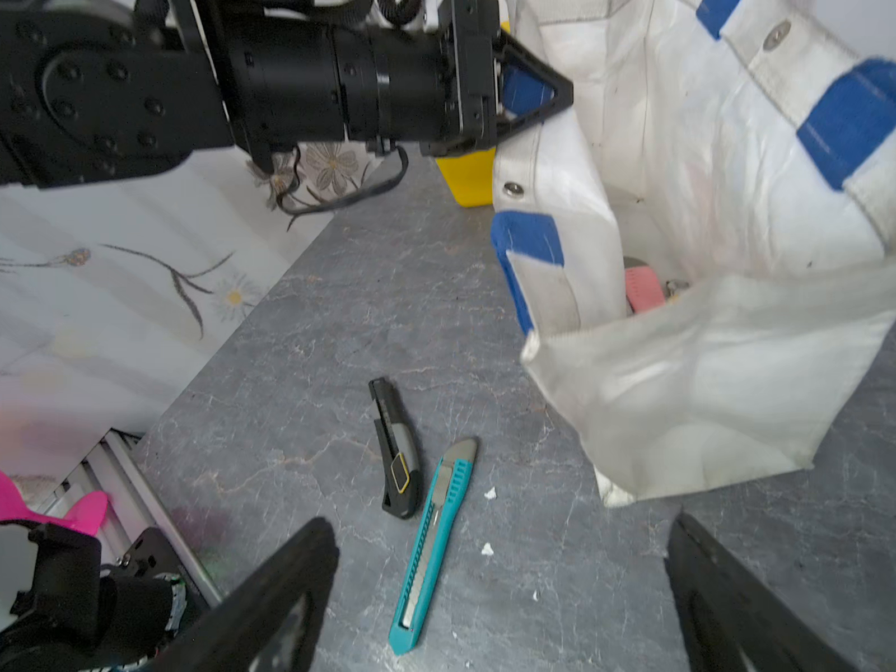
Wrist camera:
lateral correction for the teal knife @ 457,463 ... left
fingertip approach offset of the teal knife @ 457,463 ... 20.0 centimetres
